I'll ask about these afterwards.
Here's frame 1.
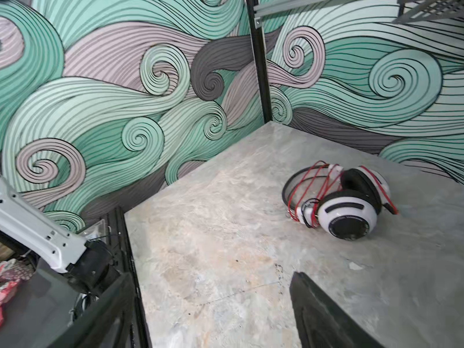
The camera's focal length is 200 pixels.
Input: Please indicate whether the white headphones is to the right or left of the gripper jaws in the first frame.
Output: Right.
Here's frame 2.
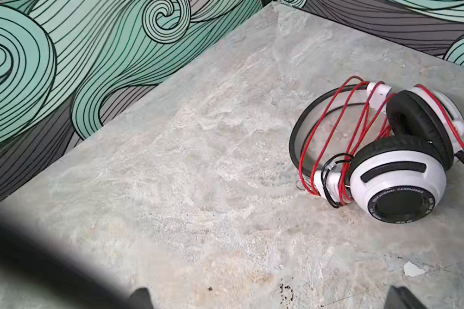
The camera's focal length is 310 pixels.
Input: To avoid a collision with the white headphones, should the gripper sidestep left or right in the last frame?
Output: Left.
